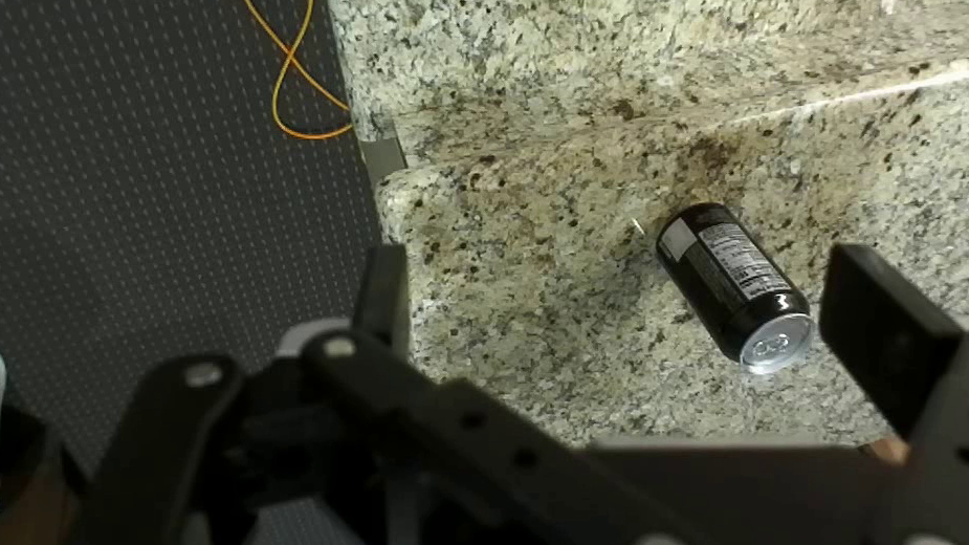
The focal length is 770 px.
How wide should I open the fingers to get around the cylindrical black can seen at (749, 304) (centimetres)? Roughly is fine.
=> Around 6 centimetres.
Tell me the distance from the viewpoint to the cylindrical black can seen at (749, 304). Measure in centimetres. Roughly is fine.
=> Around 49 centimetres.
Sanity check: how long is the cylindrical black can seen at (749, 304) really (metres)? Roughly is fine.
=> Around 0.13 metres.
